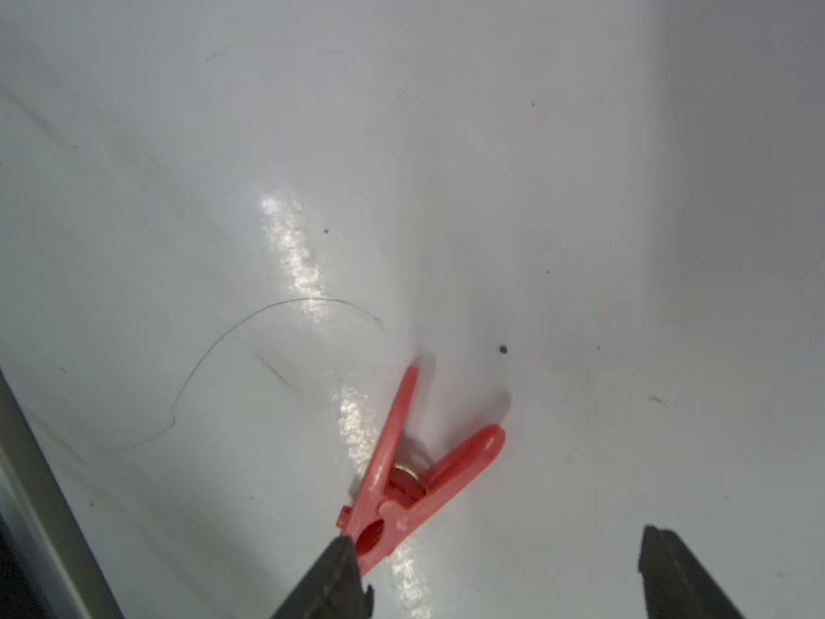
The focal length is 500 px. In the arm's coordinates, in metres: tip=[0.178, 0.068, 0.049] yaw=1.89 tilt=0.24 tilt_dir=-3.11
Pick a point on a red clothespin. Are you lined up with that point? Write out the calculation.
Red clothespin: at (395, 501)
Spot straight below the gripper: (474, 442)
Offset right in the picture ≈ -0.021 m
Offset up in the picture ≈ -0.011 m
Picture right, in the arm's axes = (cos(yaw), sin(yaw)) = (cos(1.89), sin(1.89)) = (-0.314, 0.949)
Picture up, in the arm's axes = (-sin(yaw), cos(yaw)) = (-0.949, -0.314)
Move = offset right × picture right + offset up × picture up = -0.021 × (-0.314, 0.949) + (-0.011) × (-0.949, -0.314) = (0.017, -0.016) m
Target = tip + move = (0.178, 0.068) + (0.017, -0.016) = (0.195, 0.052) m
Distance to move = √(0.017² + (-0.016)²) = 0.023 m
Lined up (within 0.02 m)? 0.023 ≥ 0.02, so no
